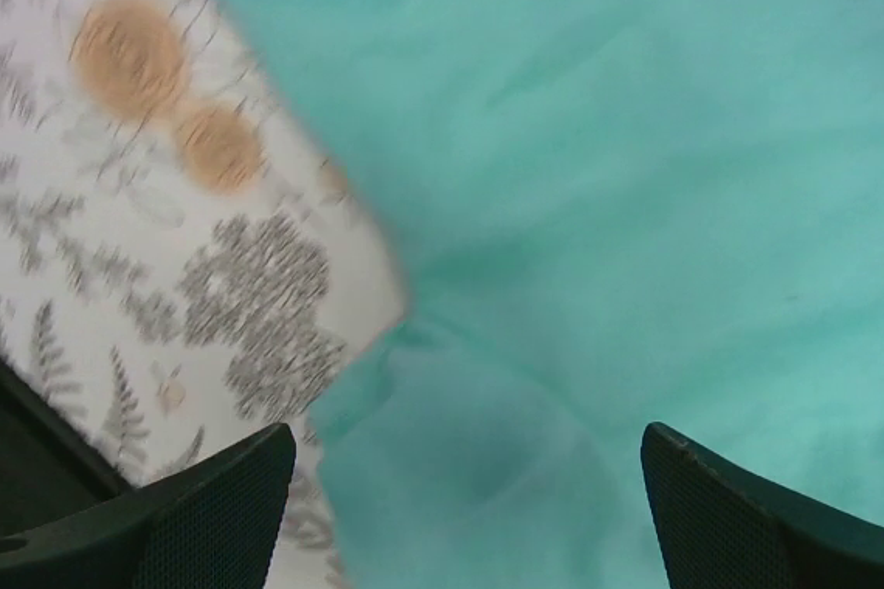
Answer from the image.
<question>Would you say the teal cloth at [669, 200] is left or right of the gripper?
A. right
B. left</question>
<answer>A</answer>
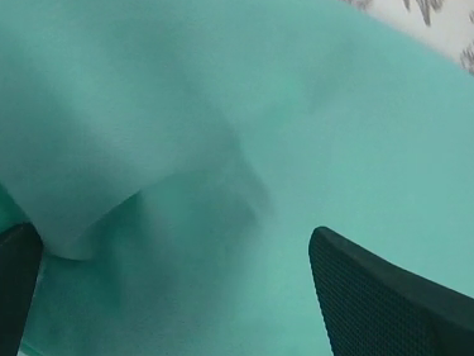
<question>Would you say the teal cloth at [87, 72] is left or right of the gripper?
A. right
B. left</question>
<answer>B</answer>
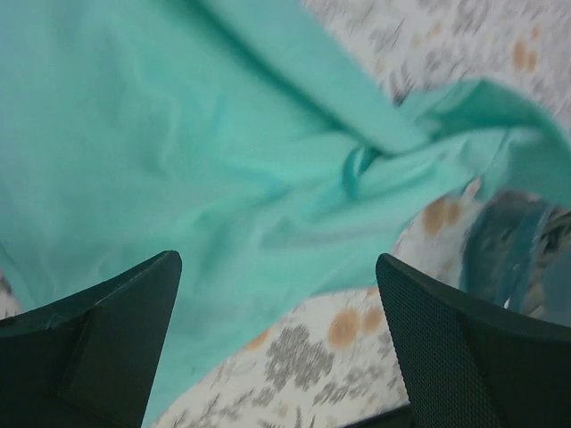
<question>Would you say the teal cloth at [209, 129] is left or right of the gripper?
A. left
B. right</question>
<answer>A</answer>
